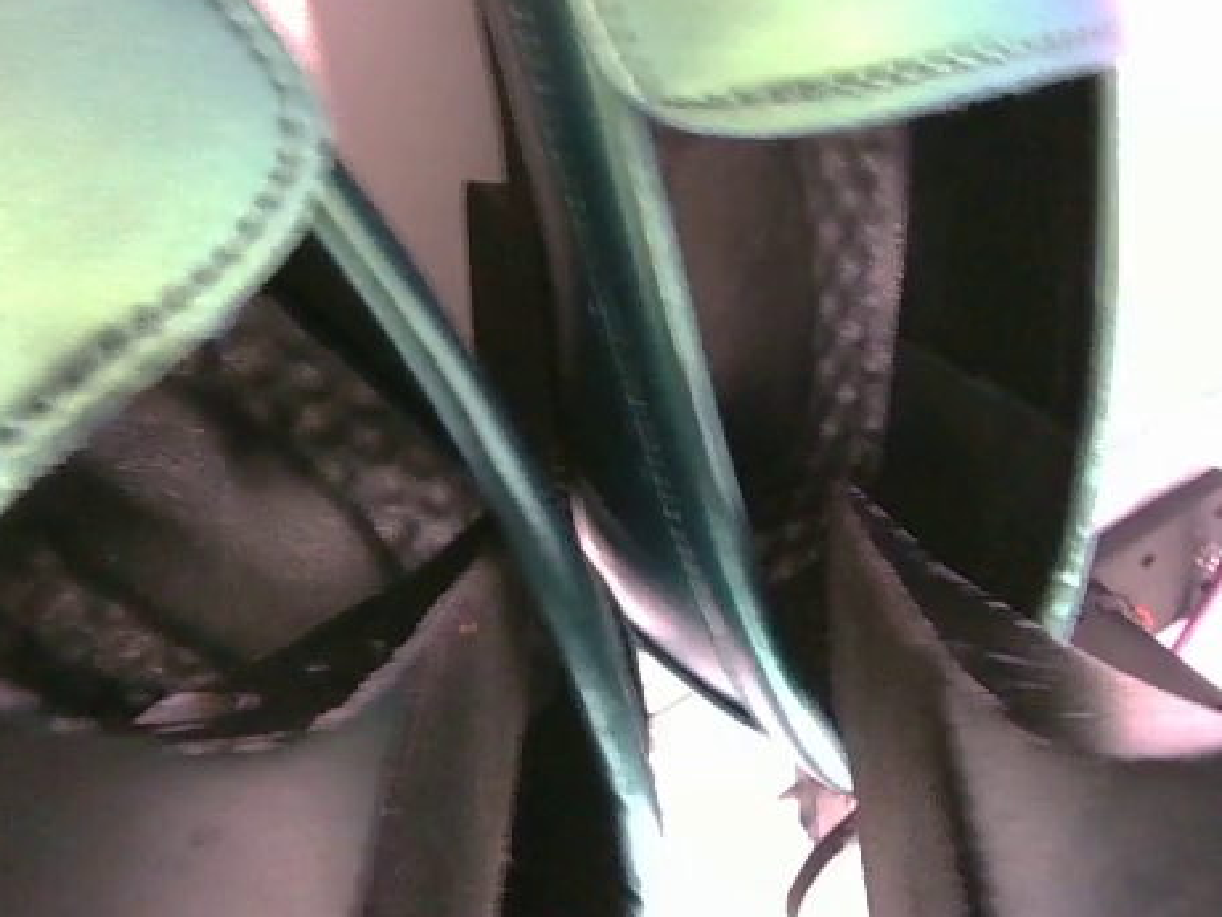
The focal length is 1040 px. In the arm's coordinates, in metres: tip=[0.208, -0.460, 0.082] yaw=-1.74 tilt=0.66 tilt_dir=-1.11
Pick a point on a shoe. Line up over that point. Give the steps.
Shoe: at (231, 695)
Where the gripper would land: (672, 505)
Offset right in the picture ≈ -0.063 m
Offset up in the picture ≈ 0.032 m, ignoring height (the point only appears below the landing spot because of the viewpoint)
Picture right, in the arm's axes = (cos(yaw), sin(yaw)) = (cos(-1.74), sin(-1.74)) = (-0.168, -0.986)
Picture up, in the arm's axes = (-sin(yaw), cos(yaw)) = (0.986, -0.168)
Move = offset right × picture right + offset up × picture up = -0.063 × (-0.168, -0.986) + 0.032 × (0.986, -0.168) = (0.042, 0.057) m
Target = tip + move = (0.208, -0.460) + (0.042, 0.057) = (0.250, -0.403) m
Length of the move = √(0.042² + 0.057²) = 0.071 m
Lined up to begin with (within 0.02 m)? 0.071 ≥ 0.02, so no
